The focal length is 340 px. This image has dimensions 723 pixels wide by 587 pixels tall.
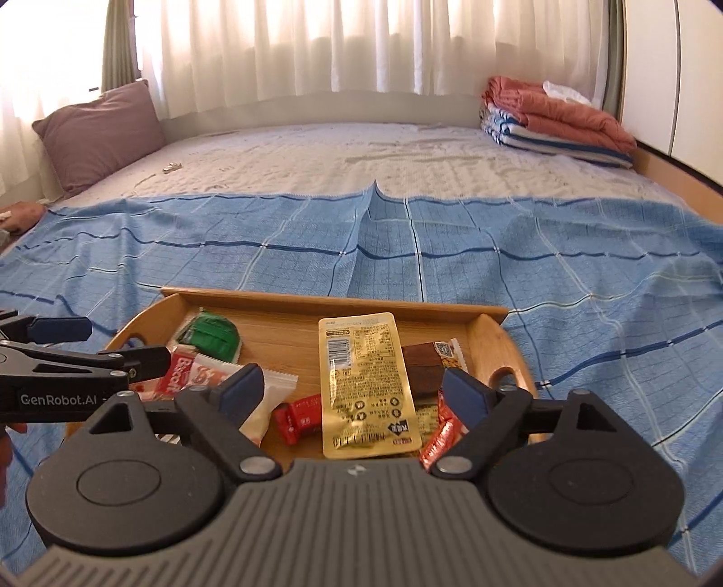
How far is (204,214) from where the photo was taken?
546 mm

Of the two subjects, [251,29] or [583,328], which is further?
[251,29]

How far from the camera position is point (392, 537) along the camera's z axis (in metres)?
0.039

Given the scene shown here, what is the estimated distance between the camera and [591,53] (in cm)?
95.4

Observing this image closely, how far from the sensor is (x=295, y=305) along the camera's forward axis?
0.325 m

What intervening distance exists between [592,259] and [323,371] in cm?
41.8

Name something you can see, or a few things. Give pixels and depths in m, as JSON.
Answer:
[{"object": "brown bar", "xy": [423, 368], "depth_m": 0.253}, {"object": "bed", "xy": [407, 149], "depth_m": 0.919}, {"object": "gold pouch", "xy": [366, 384], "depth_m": 0.236}, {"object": "blue checked cloth", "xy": [588, 280], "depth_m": 0.363}]

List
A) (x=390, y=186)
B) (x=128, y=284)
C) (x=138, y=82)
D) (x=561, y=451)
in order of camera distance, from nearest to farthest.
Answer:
(x=561, y=451) → (x=128, y=284) → (x=390, y=186) → (x=138, y=82)

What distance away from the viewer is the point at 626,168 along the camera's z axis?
90.0 centimetres

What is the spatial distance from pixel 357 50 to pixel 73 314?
1339mm

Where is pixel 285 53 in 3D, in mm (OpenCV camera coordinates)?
(-311, -996, 1152)

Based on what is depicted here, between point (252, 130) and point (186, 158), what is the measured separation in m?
0.406

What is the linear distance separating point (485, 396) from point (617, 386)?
0.829 ft

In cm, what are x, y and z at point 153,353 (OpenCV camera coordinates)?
(-11.3, 3.6, 15.9)

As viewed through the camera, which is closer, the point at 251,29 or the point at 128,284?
the point at 128,284

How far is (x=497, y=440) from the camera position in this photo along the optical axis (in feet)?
0.210

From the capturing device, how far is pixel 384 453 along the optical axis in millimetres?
198

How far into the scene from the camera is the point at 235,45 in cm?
112.4
